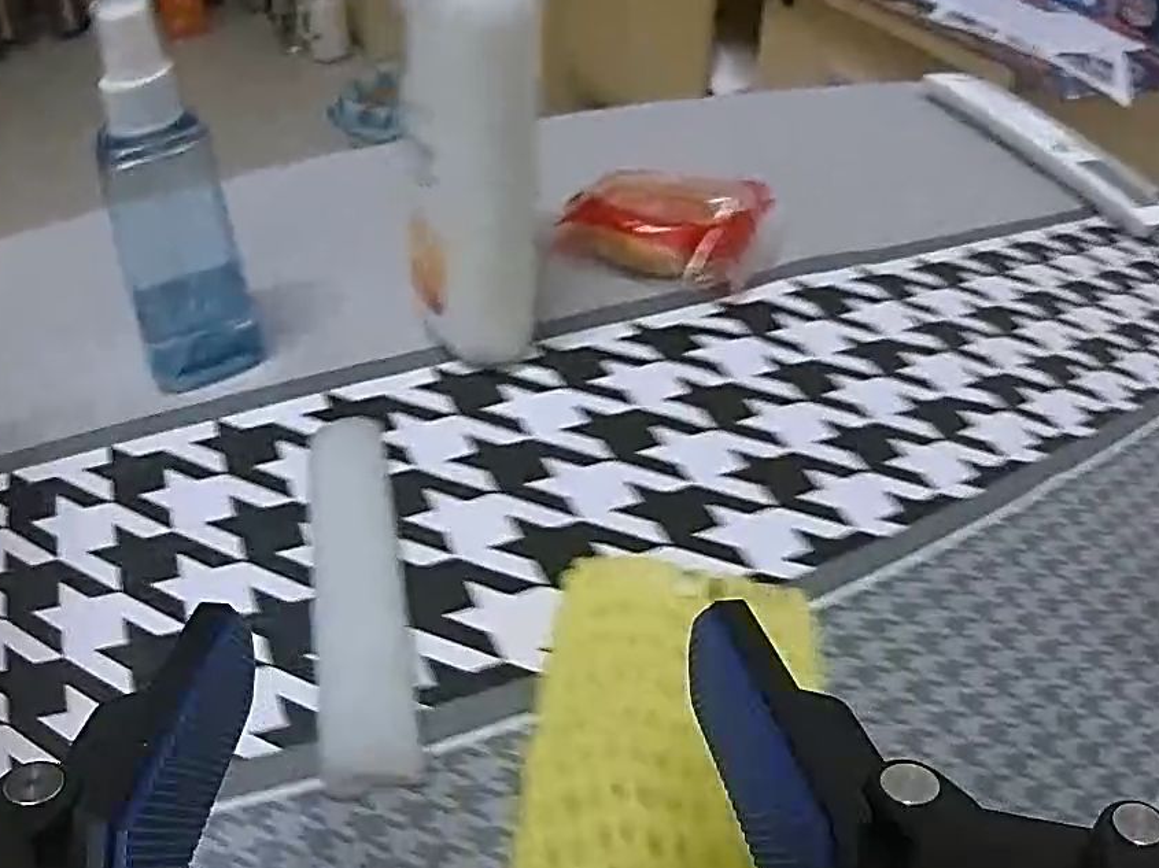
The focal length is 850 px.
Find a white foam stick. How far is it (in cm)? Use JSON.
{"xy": [364, 608], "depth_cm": 20.5}
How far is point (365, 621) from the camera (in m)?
0.202
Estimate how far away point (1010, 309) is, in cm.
30.3
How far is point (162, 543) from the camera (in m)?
0.226
